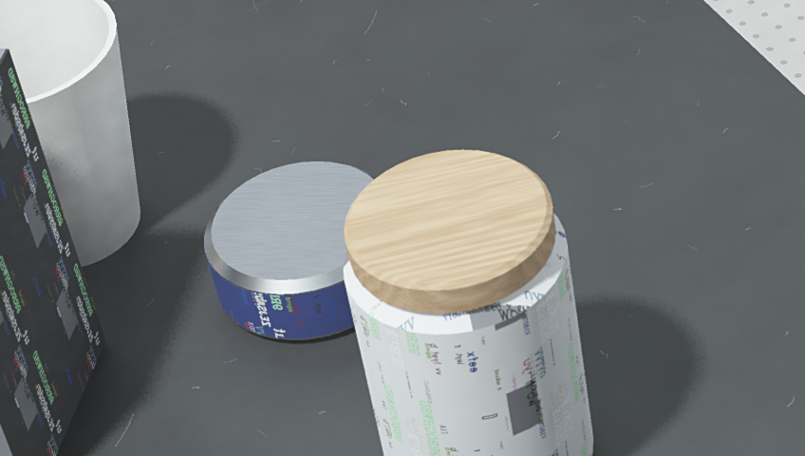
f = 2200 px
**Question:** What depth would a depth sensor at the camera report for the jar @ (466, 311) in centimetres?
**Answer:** 76.9cm

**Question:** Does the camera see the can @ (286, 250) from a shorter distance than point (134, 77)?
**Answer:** Yes

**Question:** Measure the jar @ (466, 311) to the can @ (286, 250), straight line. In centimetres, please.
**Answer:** 17.7cm

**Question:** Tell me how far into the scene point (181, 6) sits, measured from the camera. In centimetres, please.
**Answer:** 114.2cm

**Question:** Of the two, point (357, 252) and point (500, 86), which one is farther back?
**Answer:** Point (500, 86)

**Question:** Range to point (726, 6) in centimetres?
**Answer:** 266.4cm

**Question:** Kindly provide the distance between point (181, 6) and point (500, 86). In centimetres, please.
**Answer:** 19.2cm

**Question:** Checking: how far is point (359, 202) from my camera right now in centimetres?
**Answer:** 79.8cm

